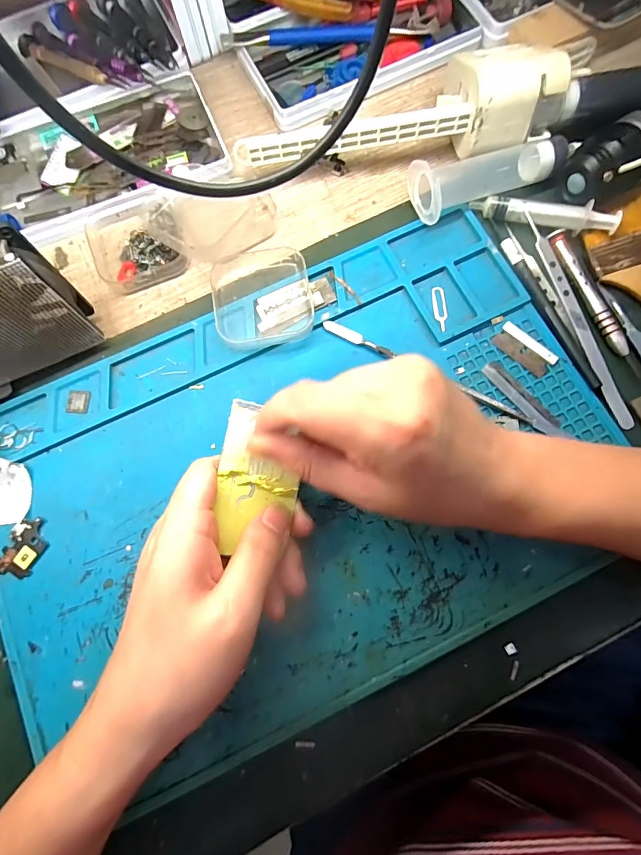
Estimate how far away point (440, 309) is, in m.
0.273
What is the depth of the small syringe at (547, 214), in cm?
27.5
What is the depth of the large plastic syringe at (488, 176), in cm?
27.9
